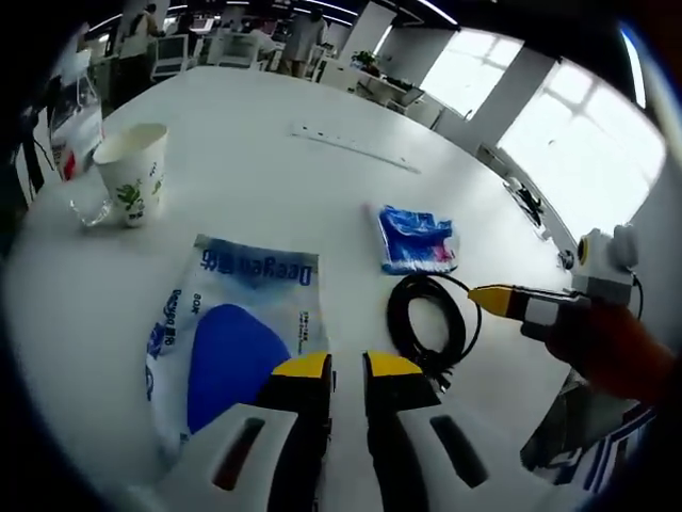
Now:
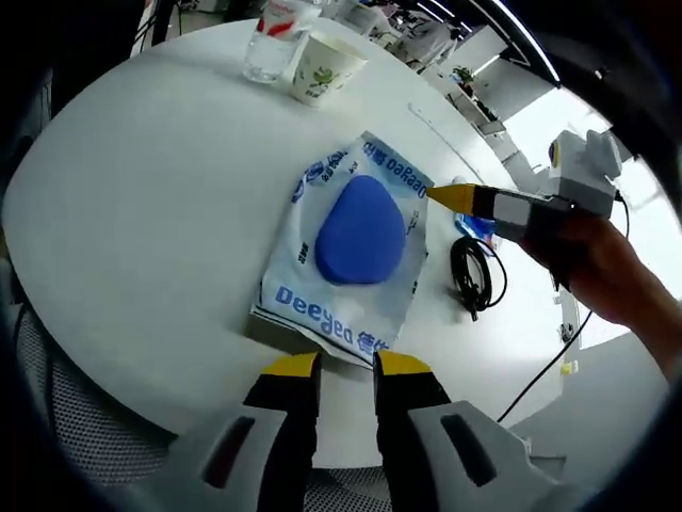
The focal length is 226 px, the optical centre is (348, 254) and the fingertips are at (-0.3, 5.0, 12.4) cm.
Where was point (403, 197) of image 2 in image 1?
[280, 300]
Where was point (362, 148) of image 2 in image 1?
[202, 264]
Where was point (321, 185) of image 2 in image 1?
[170, 351]
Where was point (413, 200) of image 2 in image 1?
[296, 294]
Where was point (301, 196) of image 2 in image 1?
[153, 387]
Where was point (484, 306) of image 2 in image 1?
[456, 360]
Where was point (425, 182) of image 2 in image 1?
[304, 261]
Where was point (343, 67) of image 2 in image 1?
[139, 170]
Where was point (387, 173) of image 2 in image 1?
[245, 280]
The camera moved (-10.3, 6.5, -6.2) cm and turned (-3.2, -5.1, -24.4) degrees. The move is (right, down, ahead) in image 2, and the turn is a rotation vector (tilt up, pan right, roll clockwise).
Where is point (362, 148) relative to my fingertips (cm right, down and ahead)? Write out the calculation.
In image 1: (202, 264)
Lens distortion: too large to triangulate
Estimated depth ≈ 21.2 cm
Right of the camera ≈ 1.5 cm
Down from the camera ≈ -10.8 cm
Offset = (right, down, depth) - fingertips = (1.5, -10.8, 21.2) - (-0.3, 5.0, 12.4) = (1.8, -15.8, 8.8) cm
Between the fingers? no
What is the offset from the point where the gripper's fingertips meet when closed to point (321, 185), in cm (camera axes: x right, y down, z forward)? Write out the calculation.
In image 1: (170, 351)
Lens distortion: too large to triangulate
Estimated depth ≈ 17.9 cm
Right of the camera ≈ -2.2 cm
Down from the camera ≈ -5.7 cm
Offset = (right, down, depth) - fingertips = (-2.2, -5.7, 17.9) - (-0.3, 5.0, 12.4) = (-1.9, -10.7, 5.5) cm
Between the fingers? no
